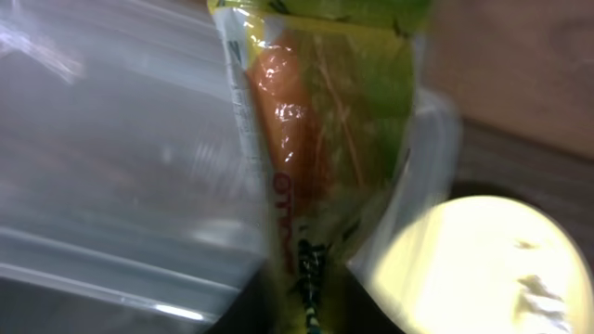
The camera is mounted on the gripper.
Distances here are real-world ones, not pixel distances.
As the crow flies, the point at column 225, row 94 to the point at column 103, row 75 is 8.8 centimeters.
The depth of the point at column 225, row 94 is 22.8 centimeters.
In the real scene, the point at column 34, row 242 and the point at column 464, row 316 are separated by 33.3 centimeters, point to point.
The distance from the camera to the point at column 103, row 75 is 21.7 centimeters.
